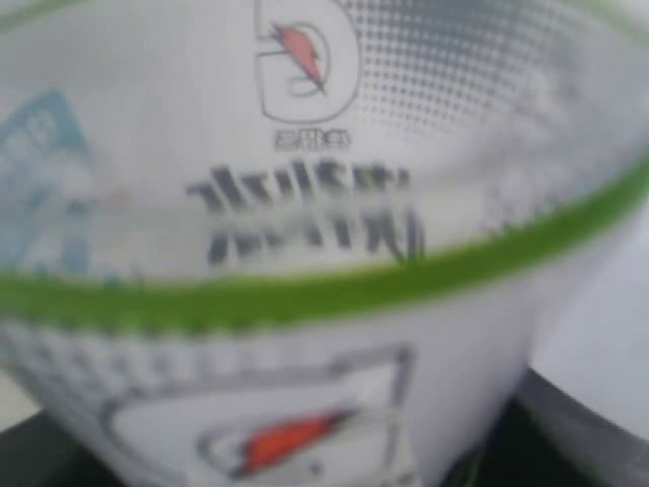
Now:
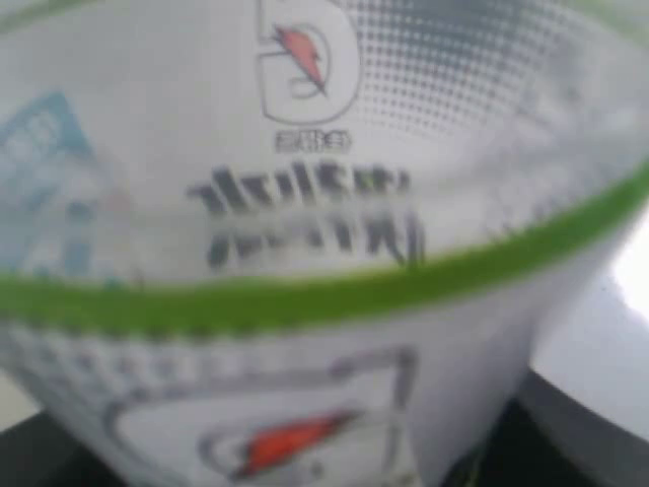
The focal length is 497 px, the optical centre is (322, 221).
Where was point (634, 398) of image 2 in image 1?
[595, 304]
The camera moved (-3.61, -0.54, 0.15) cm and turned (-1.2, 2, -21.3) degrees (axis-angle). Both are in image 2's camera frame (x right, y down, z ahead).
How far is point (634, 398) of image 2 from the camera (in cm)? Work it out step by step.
Match in image 1: (595, 304)
Lens distortion: small
Corrected for the turn = (595, 304) rotated by (1.2, -2, 21.3) degrees = (526, 380)
Disparity in x = 526 - 634 = -108 px
Pixels from centre = 526 - 322 = 204 px
Depth = (focal length * move right - pixels from centre * move ahead) / disparity = (497 * (-3.61) - 204 * 0.15) / (-108) = (-1794.17 - 30.6) / (-108) = -1824.77 / (-108) = 16.9 cm
